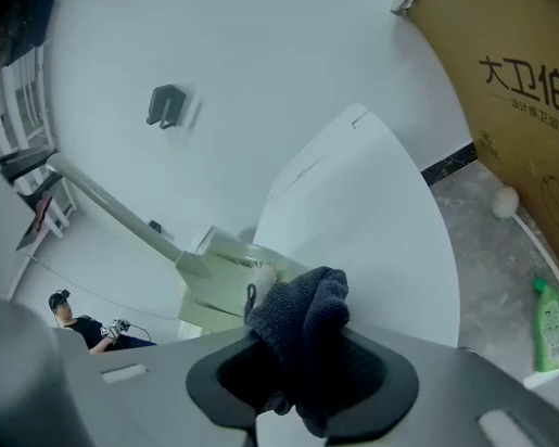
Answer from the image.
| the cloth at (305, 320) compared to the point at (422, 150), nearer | The cloth at (305, 320) |
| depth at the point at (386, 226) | 12.3 cm |
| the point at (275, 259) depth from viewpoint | 16.4 cm |
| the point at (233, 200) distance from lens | 93.9 cm |
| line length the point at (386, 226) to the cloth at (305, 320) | 10.4 cm |
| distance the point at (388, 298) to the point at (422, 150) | 71.9 cm |
